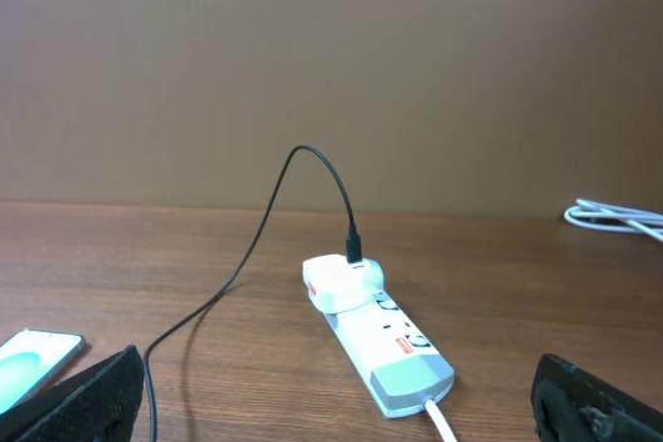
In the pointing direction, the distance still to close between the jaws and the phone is 18.0 cm.
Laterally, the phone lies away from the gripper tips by 26.4 cm left.
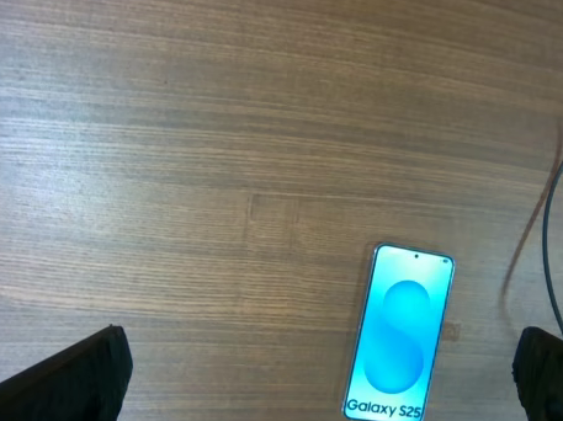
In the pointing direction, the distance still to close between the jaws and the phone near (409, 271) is 20.0 cm.
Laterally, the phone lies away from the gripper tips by 6.8 cm right.
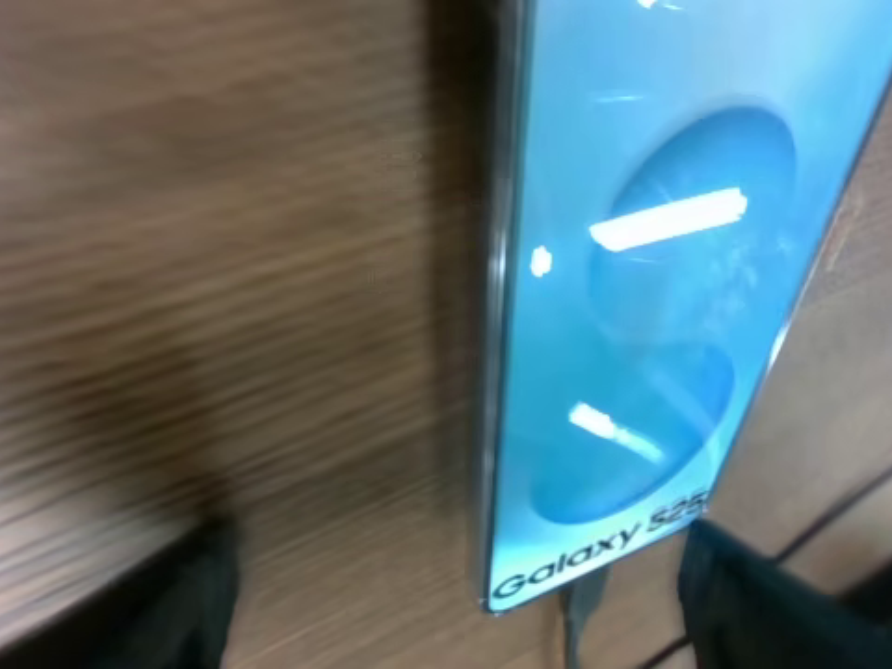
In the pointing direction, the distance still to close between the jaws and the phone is 0.9 cm.
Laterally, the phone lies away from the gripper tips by 2.9 cm right.
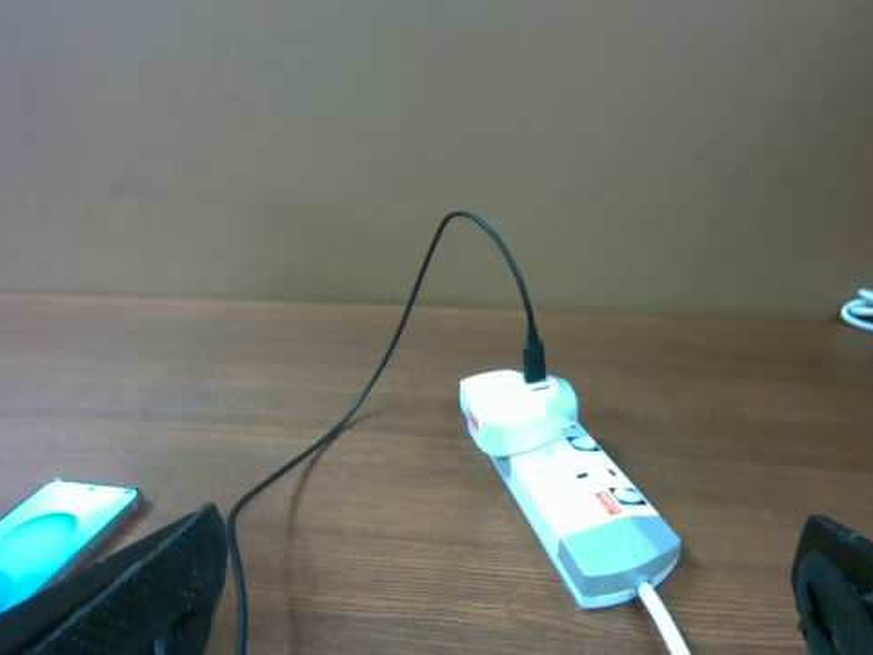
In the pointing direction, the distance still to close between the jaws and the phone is 17.3 cm.
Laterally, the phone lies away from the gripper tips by 26.6 cm left.
